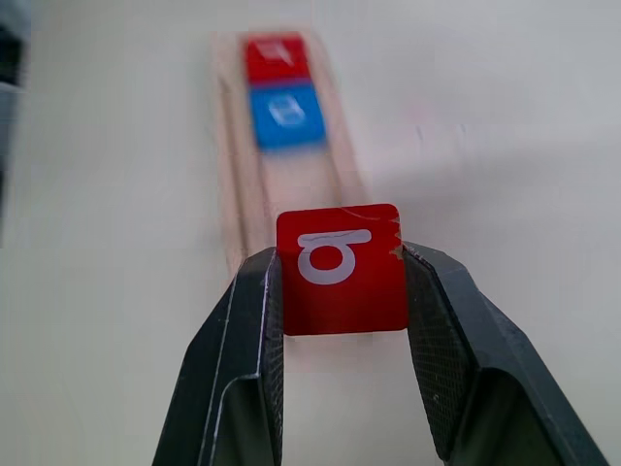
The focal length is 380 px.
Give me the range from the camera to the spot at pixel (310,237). Around 9.9 cm
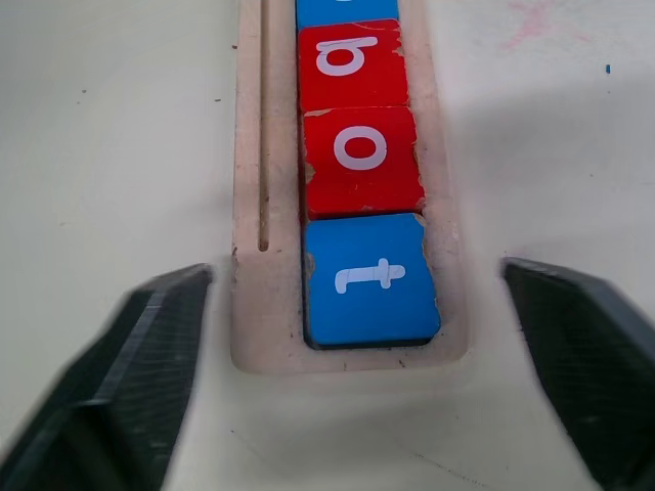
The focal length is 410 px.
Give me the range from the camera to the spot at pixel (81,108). Around 12.9 cm
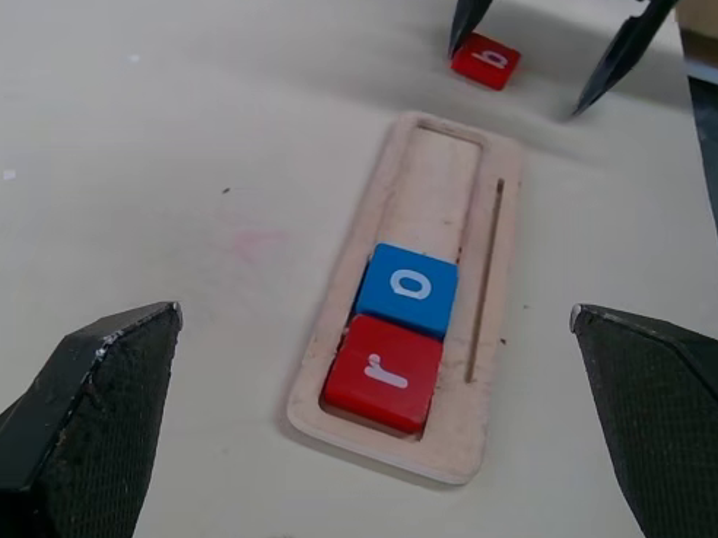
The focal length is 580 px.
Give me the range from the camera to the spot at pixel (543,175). Around 26.8 cm
